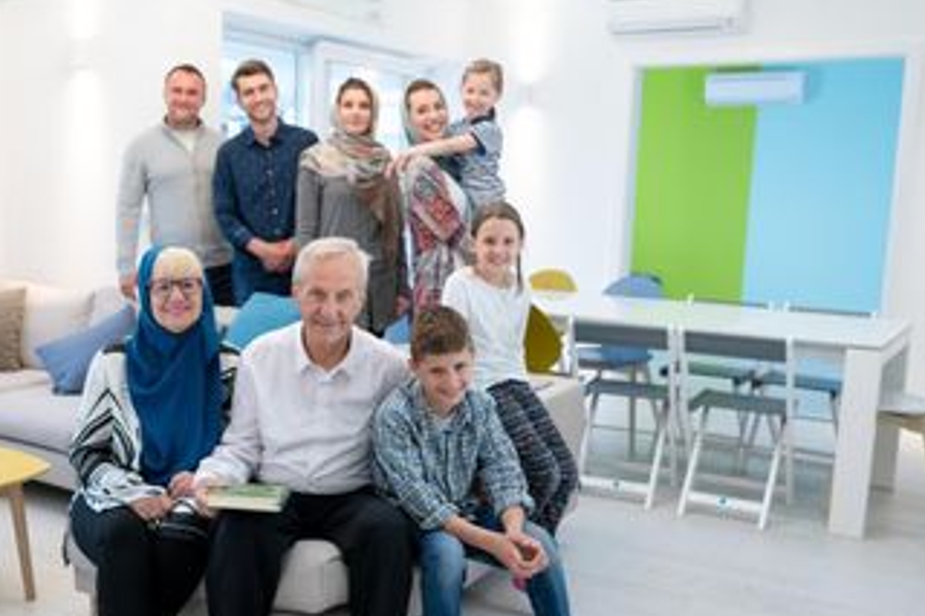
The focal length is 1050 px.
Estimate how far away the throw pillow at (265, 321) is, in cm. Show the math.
Endpoints: (224, 339), (296, 301)
True size ≈ 27.7 cm
Apparent size = √((296 − 224)² + (339 − 301)²) = 81 px
Distance from the camera = focal length × true size ÷ apparent size = 1050 × 27.7 ÷ 81 = 359.1 cm
